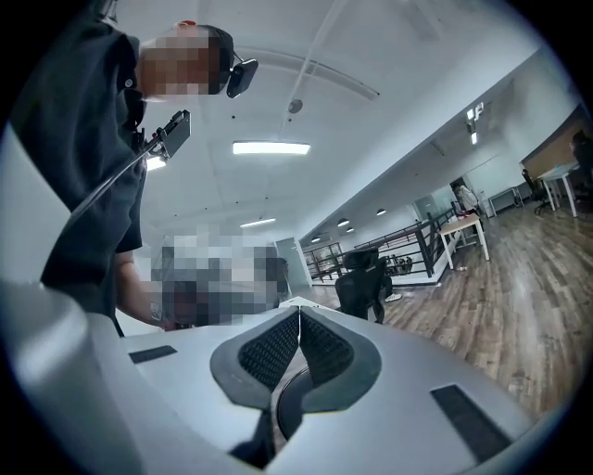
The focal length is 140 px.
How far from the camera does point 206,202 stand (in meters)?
3.659

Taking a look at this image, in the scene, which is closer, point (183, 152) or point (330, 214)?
point (183, 152)

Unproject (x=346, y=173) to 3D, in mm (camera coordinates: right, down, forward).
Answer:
(1070, -1499, 3036)

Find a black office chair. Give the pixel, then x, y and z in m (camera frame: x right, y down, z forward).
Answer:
[366,277], at (0.482, 0.290, 0.949)

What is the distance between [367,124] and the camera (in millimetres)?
2120

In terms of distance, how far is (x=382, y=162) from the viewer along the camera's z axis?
7.031ft

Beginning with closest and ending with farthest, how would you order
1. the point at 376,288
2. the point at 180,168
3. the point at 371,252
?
the point at 371,252 < the point at 376,288 < the point at 180,168

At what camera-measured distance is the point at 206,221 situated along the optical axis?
4.524 meters

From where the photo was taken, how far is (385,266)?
3.412ft

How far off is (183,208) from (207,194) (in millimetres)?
960

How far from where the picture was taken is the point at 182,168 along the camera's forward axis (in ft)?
7.500

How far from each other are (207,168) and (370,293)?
3661 mm

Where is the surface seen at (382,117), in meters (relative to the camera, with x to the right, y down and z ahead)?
(1.445, -2.131, 1.811)

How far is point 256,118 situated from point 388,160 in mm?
2422

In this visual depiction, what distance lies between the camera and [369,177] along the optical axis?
97.89 inches

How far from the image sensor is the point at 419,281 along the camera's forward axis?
6.410 ft

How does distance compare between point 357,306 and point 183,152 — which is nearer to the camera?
point 357,306

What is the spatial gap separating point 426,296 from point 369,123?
3.112m
